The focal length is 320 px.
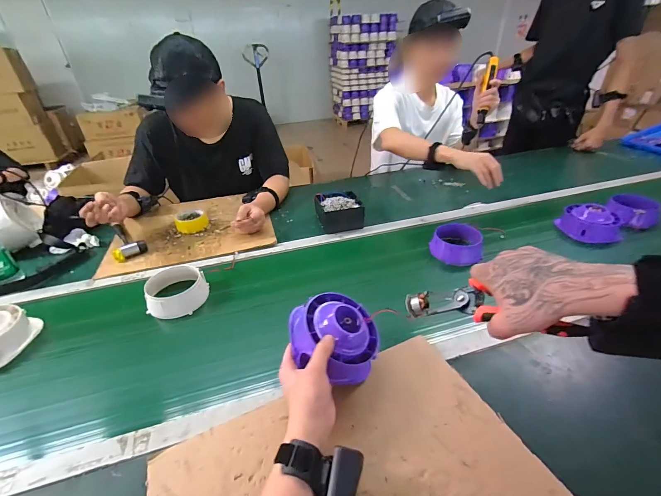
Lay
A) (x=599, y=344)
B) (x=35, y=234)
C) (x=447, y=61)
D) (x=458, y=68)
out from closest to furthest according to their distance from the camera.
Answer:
(x=599, y=344) < (x=35, y=234) < (x=447, y=61) < (x=458, y=68)

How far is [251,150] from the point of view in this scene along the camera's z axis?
3.556ft

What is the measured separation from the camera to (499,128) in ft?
6.33

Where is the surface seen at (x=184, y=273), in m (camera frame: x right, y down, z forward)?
(-0.327, 0.058, 0.710)

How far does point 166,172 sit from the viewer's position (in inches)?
44.14

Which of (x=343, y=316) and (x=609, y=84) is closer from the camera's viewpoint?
(x=343, y=316)

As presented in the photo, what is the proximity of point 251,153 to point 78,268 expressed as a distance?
603 millimetres

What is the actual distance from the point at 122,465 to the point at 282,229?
63.4 centimetres

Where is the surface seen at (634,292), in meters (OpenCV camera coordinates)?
(0.245, 0.036, 0.256)

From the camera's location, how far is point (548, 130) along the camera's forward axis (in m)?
1.50

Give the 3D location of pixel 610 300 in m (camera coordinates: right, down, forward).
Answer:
(0.237, 0.044, 0.268)

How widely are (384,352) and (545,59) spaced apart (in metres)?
1.60

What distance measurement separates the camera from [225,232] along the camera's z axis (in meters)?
0.93

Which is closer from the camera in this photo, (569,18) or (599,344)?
(599,344)

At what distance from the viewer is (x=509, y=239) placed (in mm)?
1055

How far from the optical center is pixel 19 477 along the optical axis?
0.42m

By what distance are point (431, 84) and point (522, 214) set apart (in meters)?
0.57

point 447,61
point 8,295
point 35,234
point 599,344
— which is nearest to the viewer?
point 599,344

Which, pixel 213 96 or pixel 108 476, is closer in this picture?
pixel 108 476

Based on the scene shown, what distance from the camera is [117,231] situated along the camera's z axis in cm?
94.8

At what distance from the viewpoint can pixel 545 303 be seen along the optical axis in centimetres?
30.2

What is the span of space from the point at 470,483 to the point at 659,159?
1.72 meters

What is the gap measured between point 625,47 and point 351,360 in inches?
65.11
